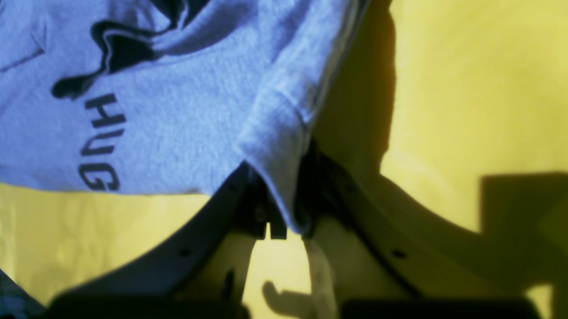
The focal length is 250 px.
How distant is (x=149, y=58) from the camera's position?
0.151 metres

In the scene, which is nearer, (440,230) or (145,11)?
(440,230)

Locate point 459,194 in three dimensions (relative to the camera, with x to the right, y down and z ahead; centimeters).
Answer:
(7.3, 1.4, 10.3)

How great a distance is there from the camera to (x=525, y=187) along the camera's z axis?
95mm

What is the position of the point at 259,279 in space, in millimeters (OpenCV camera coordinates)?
(-14, 66, 139)

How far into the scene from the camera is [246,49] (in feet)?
0.410

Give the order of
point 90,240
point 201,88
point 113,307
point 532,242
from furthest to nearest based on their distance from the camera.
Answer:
point 90,240 > point 201,88 > point 532,242 > point 113,307

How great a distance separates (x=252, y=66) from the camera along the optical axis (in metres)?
0.124

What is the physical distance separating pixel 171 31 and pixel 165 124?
0.051 m

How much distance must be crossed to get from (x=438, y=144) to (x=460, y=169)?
14 mm

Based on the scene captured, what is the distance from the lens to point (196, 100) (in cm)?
14.0

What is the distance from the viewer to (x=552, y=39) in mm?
92

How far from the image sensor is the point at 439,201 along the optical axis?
0.106 metres

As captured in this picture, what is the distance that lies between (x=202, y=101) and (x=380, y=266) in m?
0.119

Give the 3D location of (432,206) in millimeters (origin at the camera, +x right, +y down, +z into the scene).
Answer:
(63, 20, 107)

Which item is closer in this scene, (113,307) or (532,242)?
(113,307)

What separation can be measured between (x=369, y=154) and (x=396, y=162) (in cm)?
1.2

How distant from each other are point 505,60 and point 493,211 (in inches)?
2.36

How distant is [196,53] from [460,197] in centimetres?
14.5

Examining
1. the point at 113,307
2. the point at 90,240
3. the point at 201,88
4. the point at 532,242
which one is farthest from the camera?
the point at 90,240

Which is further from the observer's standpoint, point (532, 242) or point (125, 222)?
point (125, 222)

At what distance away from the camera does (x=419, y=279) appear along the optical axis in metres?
0.050

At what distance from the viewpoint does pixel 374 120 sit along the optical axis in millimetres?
116
